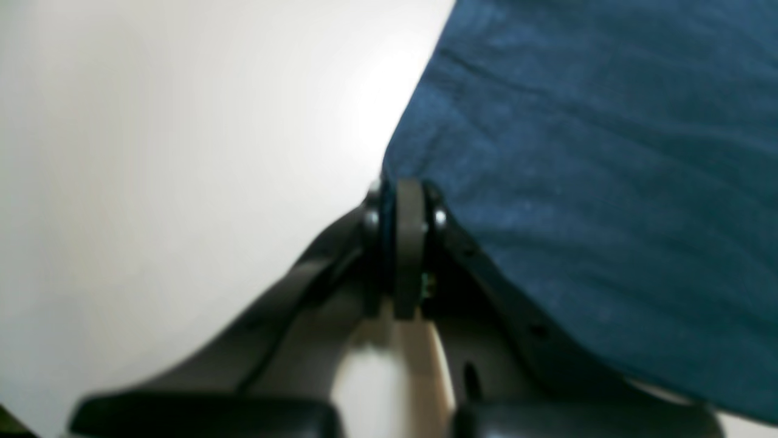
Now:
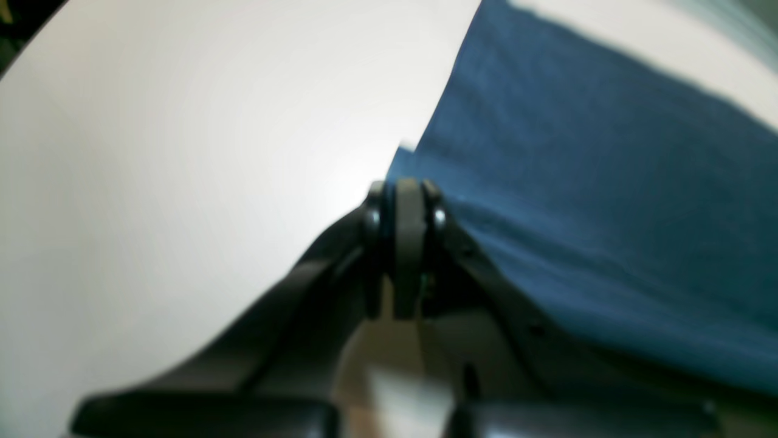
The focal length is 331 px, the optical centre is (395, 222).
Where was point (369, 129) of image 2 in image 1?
out of view
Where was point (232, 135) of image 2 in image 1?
out of view
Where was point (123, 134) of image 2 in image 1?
out of view
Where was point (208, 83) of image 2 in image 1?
out of view
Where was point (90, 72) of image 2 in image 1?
out of view
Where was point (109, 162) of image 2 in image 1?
out of view
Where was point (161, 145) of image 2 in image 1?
out of view
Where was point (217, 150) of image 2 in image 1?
out of view
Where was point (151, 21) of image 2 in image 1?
out of view
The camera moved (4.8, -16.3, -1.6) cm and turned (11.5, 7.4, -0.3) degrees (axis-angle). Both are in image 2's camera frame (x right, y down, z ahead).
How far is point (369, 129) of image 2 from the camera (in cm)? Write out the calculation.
Same point in image 1: out of view, so can't triangulate
Depth ≈ 22.9 cm
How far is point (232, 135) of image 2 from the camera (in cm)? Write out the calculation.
Same point in image 1: out of view, so can't triangulate
Depth ≈ 21.0 cm
